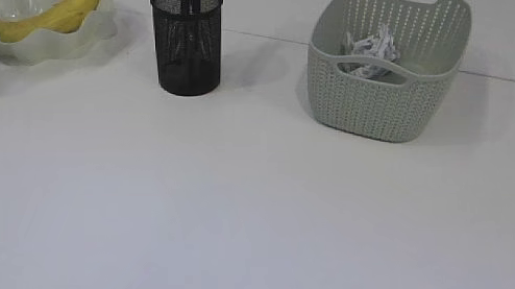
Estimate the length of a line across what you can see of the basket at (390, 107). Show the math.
Physical size ≈ 15.7 cm
Edges: (313, 32), (451, 79)
Size in pixels = sqrt((451 - 313)^2 + (79 - 32)^2) = 146 px
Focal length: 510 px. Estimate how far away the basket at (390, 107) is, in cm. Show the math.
Distance = focal length * physical size / size in pixels = 510 * 15.7 / 146 = 54.8 cm
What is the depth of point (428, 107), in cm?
52.1
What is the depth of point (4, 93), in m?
0.62
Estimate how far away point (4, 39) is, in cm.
66.8
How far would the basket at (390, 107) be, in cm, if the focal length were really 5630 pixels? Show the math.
Distance = focal length * physical size / size in pixels = 5630 * 15.7 / 146 = 605.4 cm
